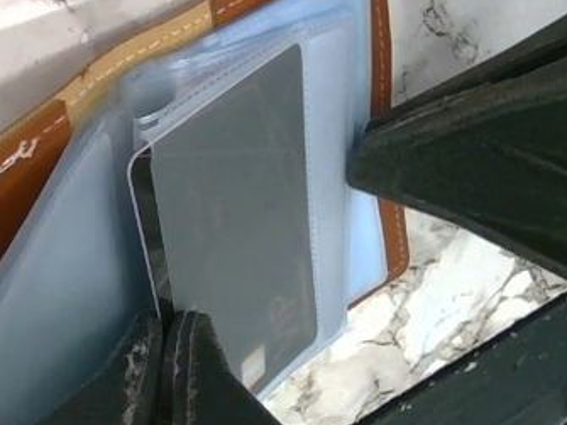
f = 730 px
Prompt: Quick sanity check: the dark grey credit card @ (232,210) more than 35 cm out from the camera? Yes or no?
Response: No

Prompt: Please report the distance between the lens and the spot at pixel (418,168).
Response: Around 17.4 cm

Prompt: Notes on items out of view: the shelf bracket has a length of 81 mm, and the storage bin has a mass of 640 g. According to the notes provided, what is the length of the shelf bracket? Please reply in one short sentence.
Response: The shelf bracket has a length of 81 mm.

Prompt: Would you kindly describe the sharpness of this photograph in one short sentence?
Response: The photograph is somewhat soft and lacks fine detail.

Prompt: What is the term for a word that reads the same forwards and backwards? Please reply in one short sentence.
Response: Such a word is called a palindrome.

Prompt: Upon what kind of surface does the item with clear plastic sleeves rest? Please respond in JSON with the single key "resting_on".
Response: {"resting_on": "a white and grey marble-patterned surface"}

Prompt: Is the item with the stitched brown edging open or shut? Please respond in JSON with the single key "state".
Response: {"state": "open"}

